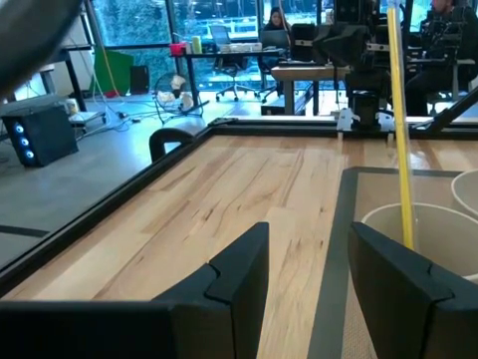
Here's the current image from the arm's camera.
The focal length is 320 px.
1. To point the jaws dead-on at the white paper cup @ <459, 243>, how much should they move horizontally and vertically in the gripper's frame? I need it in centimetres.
right 11.1 cm, down 5.8 cm
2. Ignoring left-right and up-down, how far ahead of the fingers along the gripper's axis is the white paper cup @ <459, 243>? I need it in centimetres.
9.6 cm
